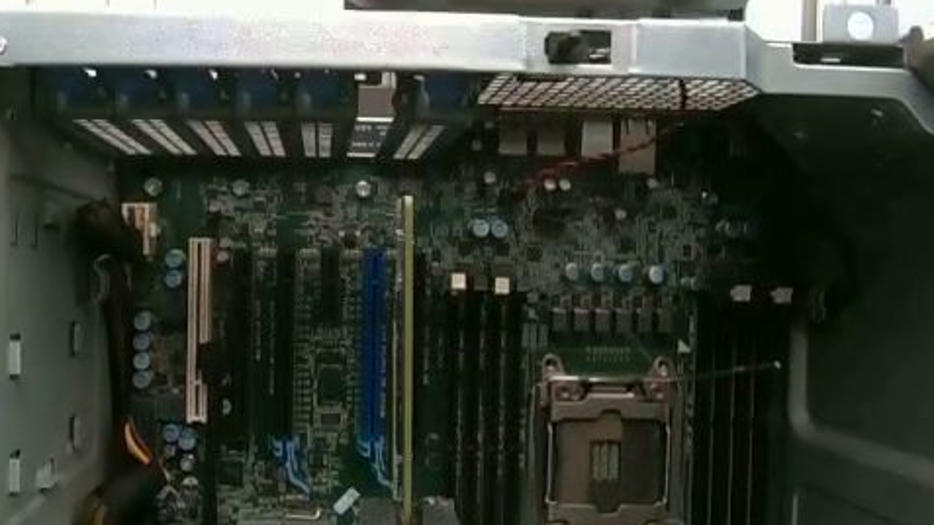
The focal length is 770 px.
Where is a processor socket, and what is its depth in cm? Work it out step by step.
Position in the image: (604, 461)
Endpoints: (531, 458), (680, 460)
Apparent span = √((680 - 531)² + (460 - 458)²) = 149 px
Physical span ≈ 7.4 cm
Distance from the camera = focal length × physical span / apparent span = 770 × 7.4 / 149 = 38.2 cm
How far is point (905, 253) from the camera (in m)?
0.31
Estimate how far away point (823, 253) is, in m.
0.36
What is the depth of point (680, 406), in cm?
37.6
